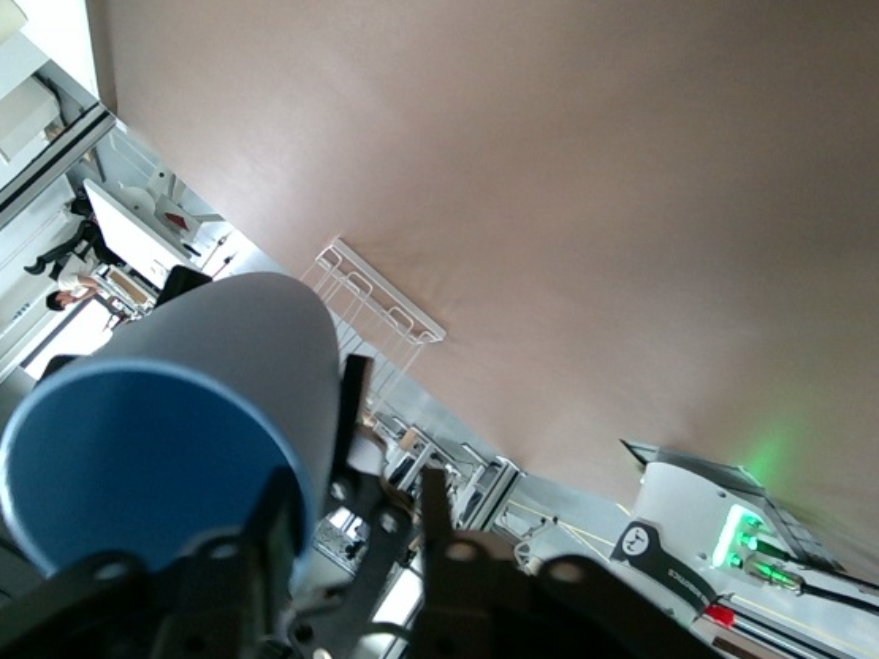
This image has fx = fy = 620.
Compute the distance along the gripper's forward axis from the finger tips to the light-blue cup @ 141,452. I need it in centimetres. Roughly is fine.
Approximately 3 centimetres
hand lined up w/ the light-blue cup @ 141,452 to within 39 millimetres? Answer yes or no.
No
